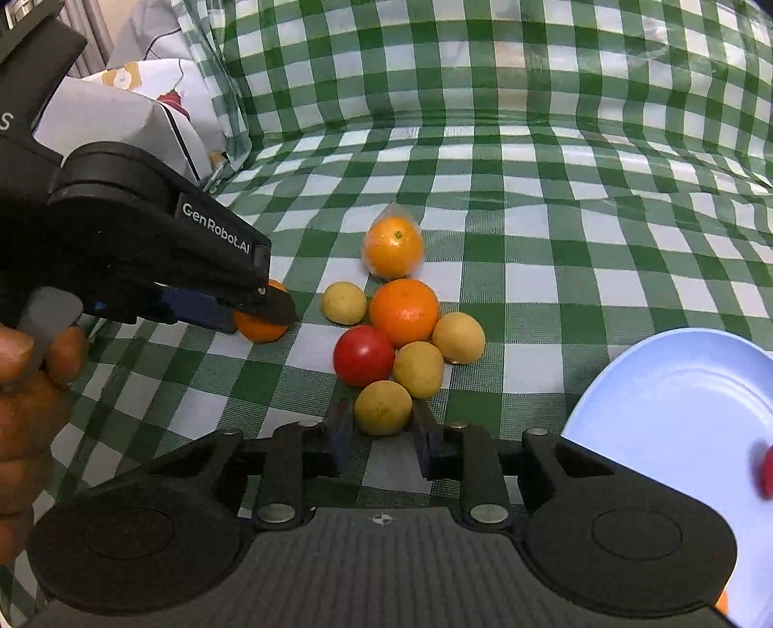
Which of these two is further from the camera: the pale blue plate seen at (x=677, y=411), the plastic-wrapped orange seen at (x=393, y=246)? plastic-wrapped orange
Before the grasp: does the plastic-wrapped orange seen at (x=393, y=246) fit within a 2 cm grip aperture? no
